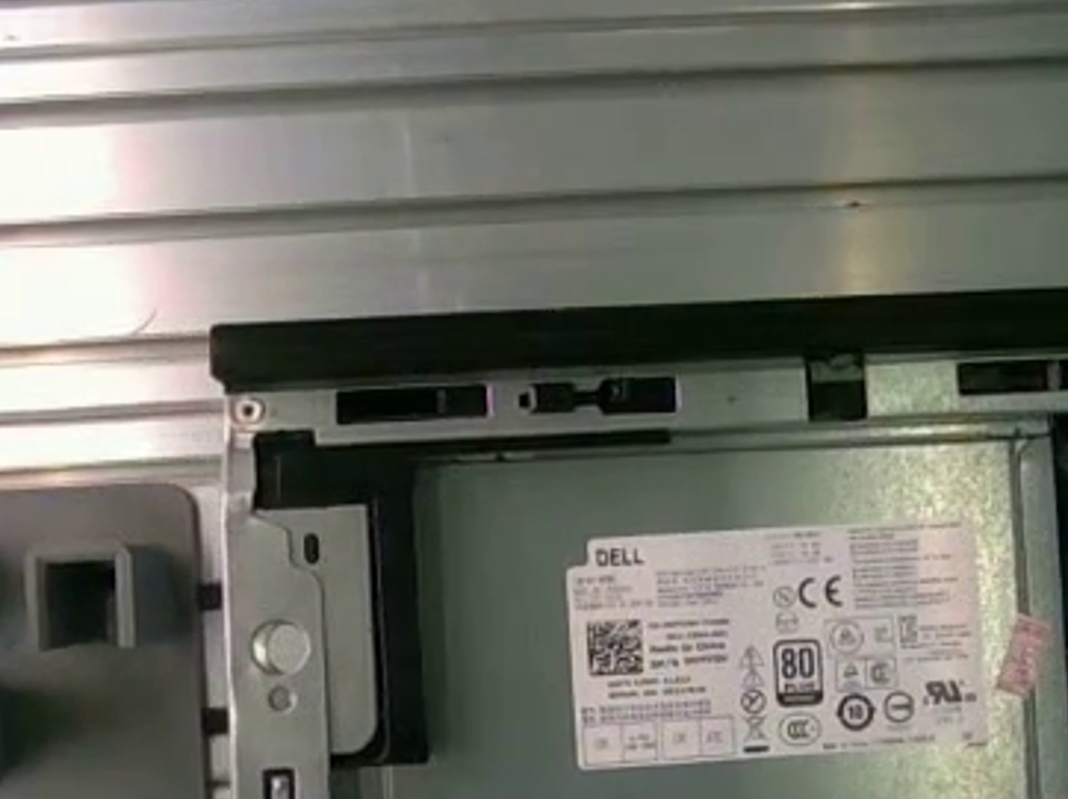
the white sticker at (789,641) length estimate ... 7.6 cm.
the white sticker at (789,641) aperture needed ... 4.1 cm.
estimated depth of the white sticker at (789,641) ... 21.6 cm.
